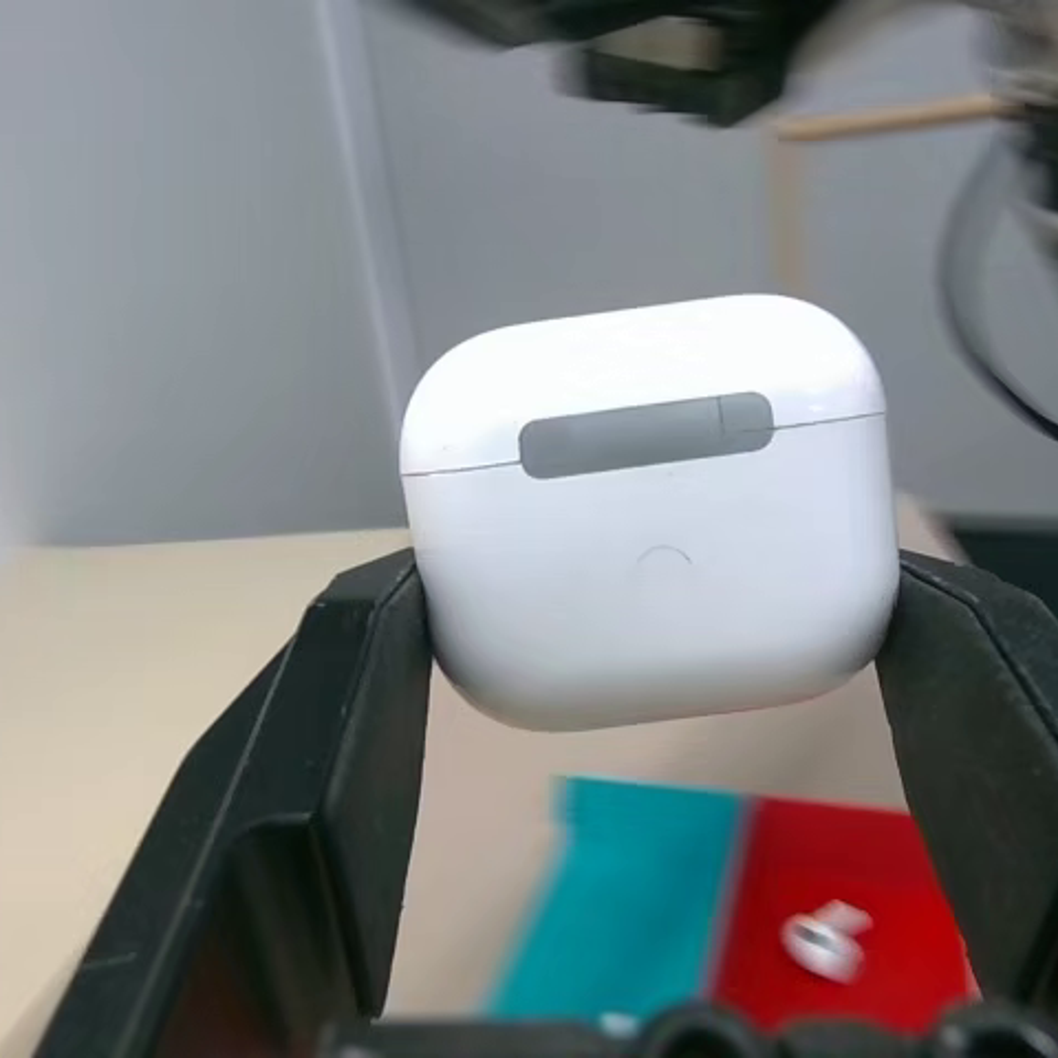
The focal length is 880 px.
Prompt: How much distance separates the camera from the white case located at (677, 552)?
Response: 8.7 centimetres

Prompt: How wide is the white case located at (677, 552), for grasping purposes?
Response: 4.9 centimetres

